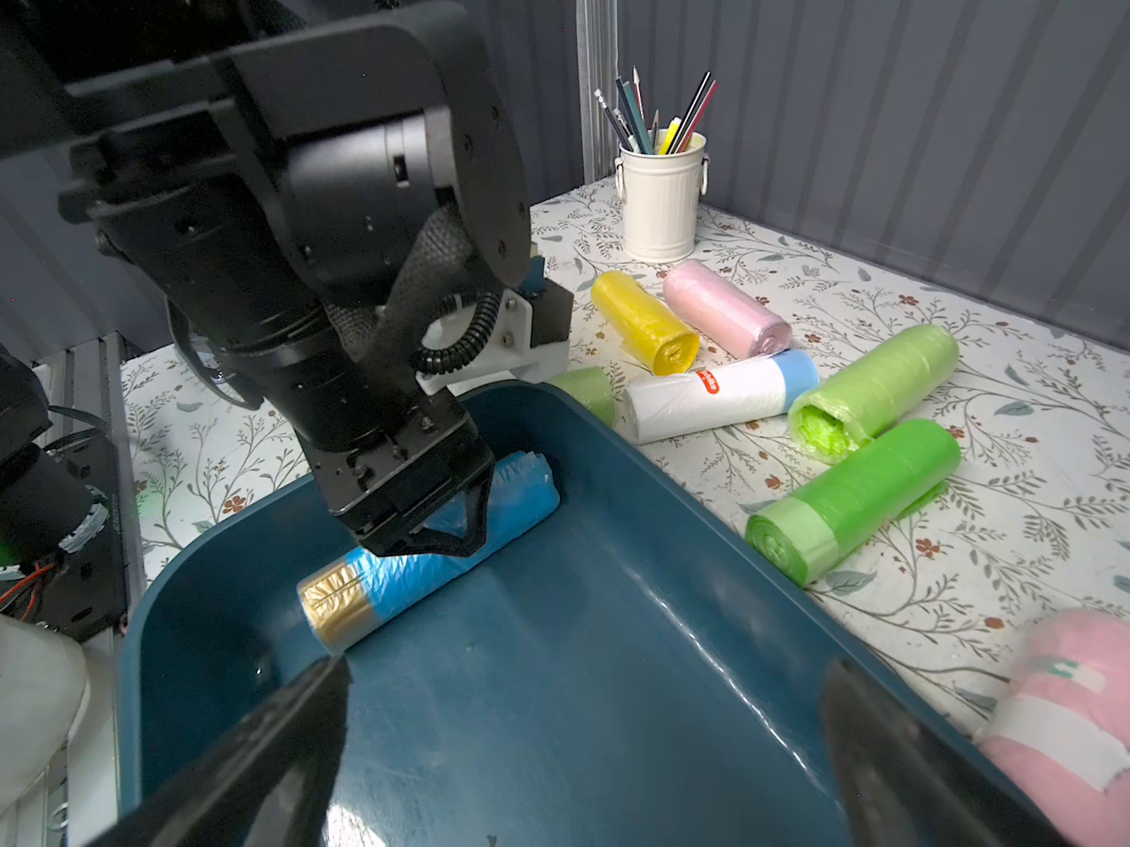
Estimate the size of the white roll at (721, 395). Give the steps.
Physical span ≈ 15.0 cm
Edge pixels: (627, 415), (818, 376)
Apparent span = √((818 − 627)² + (415 − 376)²) = 195 px
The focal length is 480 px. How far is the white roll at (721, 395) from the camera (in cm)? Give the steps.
Distance = focal length × physical span / apparent span = 480 × 15.0 / 195 = 36.9 cm
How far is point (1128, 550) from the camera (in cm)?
29.2
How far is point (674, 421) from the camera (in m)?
0.36
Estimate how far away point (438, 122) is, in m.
0.11
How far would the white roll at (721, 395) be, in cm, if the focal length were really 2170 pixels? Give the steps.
Distance = focal length × physical span / apparent span = 2170 × 15.0 / 195 = 166.9 cm
